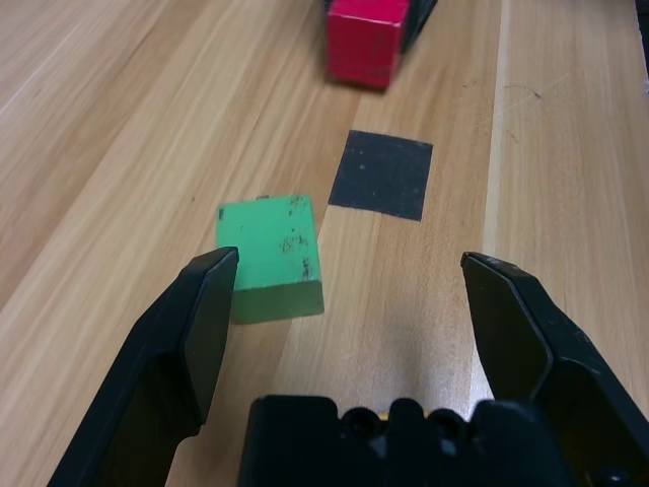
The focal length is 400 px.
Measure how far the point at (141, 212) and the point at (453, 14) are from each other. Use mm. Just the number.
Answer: 253
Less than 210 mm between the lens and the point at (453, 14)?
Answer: no
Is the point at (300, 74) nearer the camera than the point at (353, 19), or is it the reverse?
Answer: point at (353, 19)
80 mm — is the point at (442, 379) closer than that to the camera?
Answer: no
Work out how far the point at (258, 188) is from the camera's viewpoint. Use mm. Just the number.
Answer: 220
